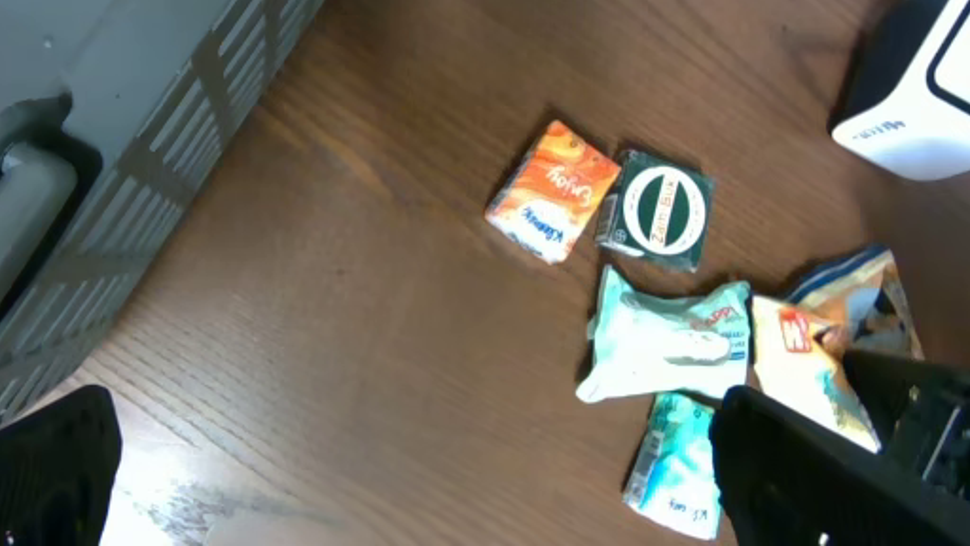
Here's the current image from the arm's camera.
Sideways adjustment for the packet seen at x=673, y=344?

For the packet seen at x=673, y=344: 15.7 cm to the right.

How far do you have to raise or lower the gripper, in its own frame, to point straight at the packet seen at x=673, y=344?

In the gripper's frame, the vertical correction needed to align with the packet seen at x=673, y=344 is 16.3 cm down.

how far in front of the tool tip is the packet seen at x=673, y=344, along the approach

About 22.3 cm, forward only.

